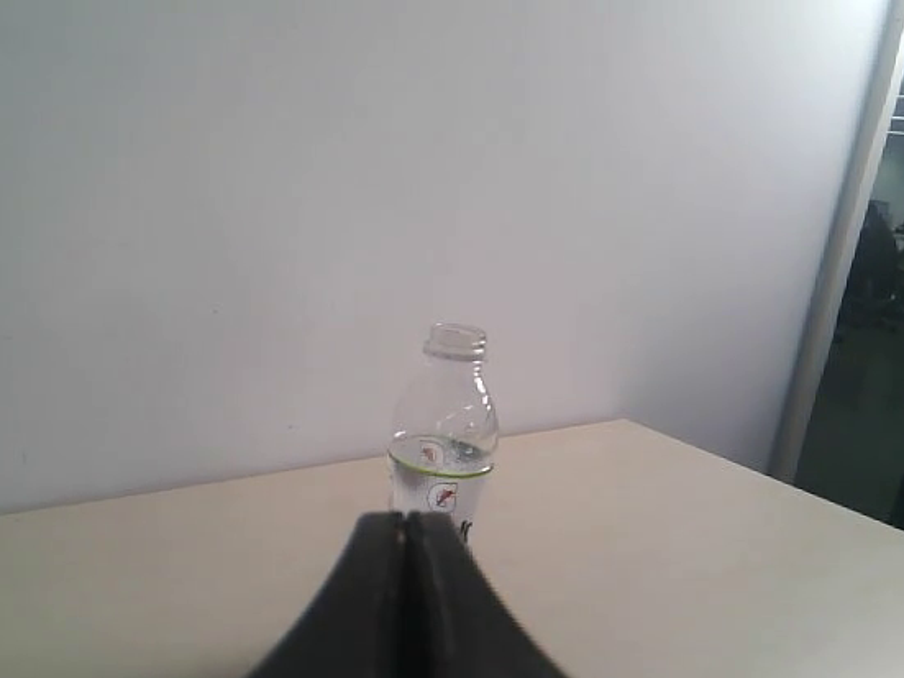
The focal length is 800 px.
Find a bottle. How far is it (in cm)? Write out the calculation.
Pixel: (445, 422)
Edges: (395, 420), (498, 438)
Apparent size = sqrt((498 - 395)^2 + (438 - 420)^2) = 105 px
Physical size ≈ 6.9 cm
Distance from the camera = focal length * physical size / apparent size = 800 * 6.9 / 105 = 52.6 cm
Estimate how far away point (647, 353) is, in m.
1.09
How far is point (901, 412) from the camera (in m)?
1.87
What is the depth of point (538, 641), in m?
0.54
